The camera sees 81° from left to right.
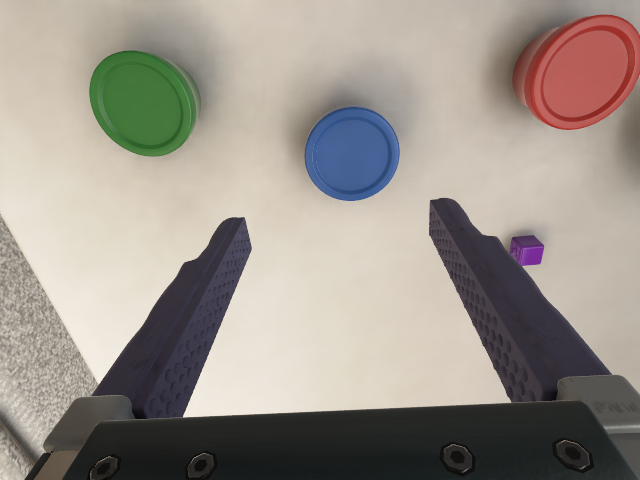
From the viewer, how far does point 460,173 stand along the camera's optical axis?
0.891ft

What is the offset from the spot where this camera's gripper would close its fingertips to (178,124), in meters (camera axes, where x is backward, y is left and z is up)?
(-0.053, 0.092, 0.062)

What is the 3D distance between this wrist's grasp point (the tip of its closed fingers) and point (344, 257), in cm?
14.2

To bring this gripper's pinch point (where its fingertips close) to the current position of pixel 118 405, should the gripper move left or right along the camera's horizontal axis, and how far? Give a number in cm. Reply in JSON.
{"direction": "left", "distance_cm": 4.9}

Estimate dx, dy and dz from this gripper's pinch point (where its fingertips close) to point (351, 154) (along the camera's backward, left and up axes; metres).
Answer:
(-0.061, -0.012, 0.046)

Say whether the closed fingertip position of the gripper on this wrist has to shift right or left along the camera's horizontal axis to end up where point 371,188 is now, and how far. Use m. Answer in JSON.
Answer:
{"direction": "right", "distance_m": 0.025}

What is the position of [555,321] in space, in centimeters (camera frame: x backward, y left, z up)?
(-8.7, -5.5, -1.9)

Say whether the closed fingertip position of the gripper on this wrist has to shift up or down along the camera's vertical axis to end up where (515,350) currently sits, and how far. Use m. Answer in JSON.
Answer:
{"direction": "down", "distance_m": 0.031}

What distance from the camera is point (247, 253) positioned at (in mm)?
165

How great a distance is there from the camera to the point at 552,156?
26.5cm

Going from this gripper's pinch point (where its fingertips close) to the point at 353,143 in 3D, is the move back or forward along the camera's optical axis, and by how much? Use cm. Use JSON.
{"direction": "forward", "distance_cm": 5.8}

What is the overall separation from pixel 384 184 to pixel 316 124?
0.185ft

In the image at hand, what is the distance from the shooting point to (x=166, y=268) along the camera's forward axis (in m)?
0.314

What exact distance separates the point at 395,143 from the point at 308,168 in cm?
5.5

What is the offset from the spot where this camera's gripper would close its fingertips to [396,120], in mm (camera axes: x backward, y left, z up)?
(-86, -44, 75)

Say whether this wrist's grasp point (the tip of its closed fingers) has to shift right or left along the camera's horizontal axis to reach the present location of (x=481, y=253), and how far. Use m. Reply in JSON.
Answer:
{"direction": "right", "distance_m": 0.043}

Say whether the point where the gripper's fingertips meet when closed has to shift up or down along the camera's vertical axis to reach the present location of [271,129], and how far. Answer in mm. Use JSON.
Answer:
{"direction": "up", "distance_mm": 70}

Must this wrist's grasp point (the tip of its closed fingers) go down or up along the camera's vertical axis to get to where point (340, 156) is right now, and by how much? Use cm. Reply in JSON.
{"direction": "up", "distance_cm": 4.5}

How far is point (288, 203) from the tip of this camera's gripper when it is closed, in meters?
0.123

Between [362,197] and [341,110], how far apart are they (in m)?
0.056
